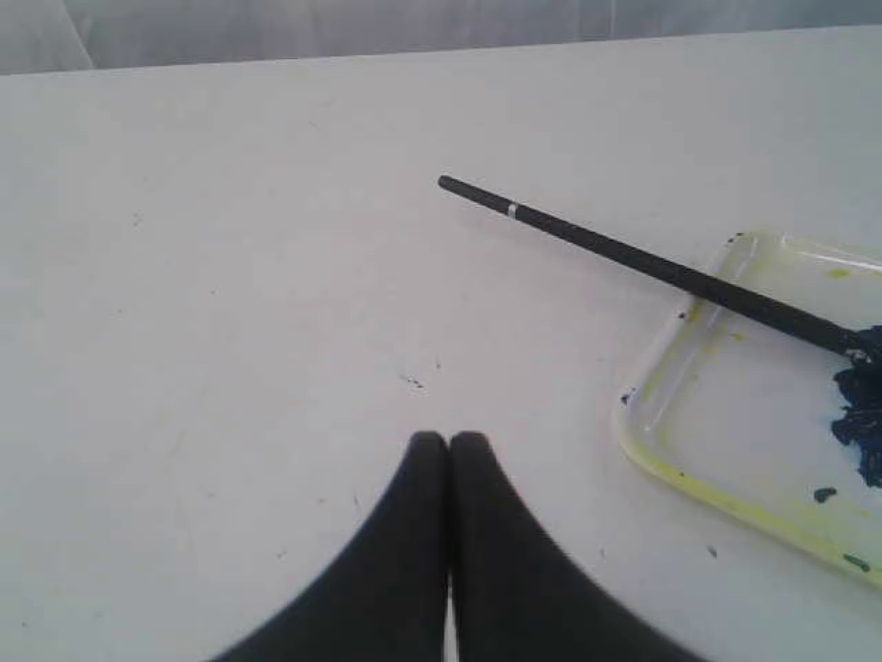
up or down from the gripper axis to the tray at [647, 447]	down
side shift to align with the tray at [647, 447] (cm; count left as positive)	-8.6
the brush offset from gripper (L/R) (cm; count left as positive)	-9.4
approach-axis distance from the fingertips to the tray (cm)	14.6
